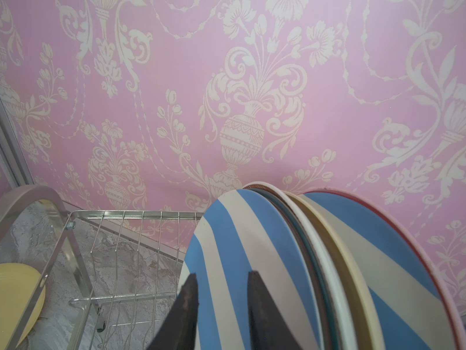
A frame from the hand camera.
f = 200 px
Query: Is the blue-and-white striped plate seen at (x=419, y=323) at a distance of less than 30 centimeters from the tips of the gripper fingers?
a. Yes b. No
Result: a
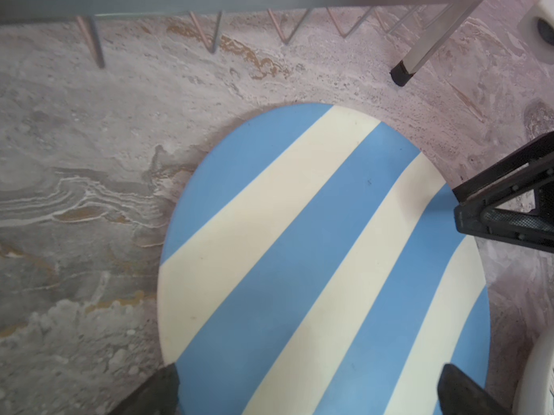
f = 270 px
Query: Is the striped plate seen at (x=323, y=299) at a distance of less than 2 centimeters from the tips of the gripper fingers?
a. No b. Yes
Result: a
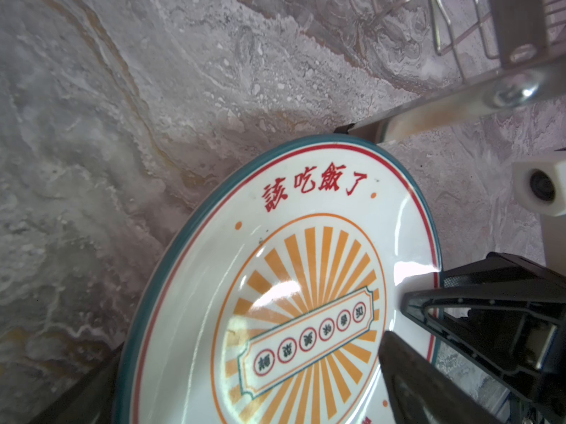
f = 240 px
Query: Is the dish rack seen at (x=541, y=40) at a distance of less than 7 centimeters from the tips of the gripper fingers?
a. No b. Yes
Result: a
